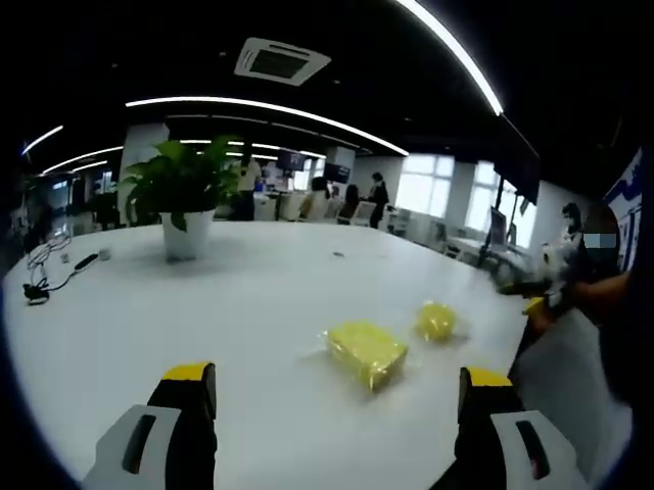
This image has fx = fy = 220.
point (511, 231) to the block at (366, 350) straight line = 2313 millimetres
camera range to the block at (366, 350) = 235 millimetres
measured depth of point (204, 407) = 61 millimetres
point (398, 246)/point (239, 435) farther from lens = point (398, 246)
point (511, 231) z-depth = 1677 millimetres
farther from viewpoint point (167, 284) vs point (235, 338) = point (167, 284)
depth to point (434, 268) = 780 millimetres
